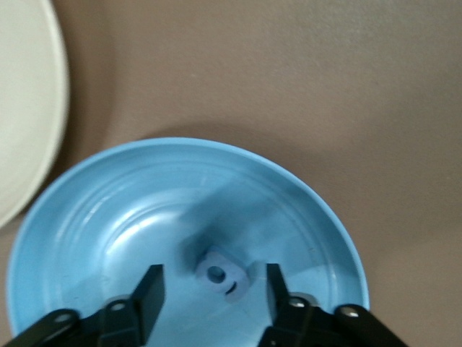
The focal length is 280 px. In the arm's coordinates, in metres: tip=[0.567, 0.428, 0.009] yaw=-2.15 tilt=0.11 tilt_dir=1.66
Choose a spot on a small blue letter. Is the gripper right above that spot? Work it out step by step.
Small blue letter: at (220, 275)
Spot straight below the gripper: (214, 276)
Offset right in the image: about 0.004 m
Offset up in the image: about -0.001 m
Image right, in the arm's axes = (cos(yaw), sin(yaw)) = (cos(-2.15), sin(-2.15)) = (-0.547, -0.837)
Image up, in the arm's axes = (-sin(yaw), cos(yaw)) = (0.837, -0.547)
Move = offset right * image right + offset up * image up = 0.004 * (-0.547, -0.837) + (-0.001) * (0.837, -0.547) = (-0.003, -0.003) m
Target = tip + move = (0.567, 0.428) + (-0.003, -0.003) = (0.564, 0.425) m
Length of the move = sqrt((-0.003)^2 + (-0.003)^2) = 0.004 m
Lined up (within 0.02 m)? 0.004 < 0.02, so yes
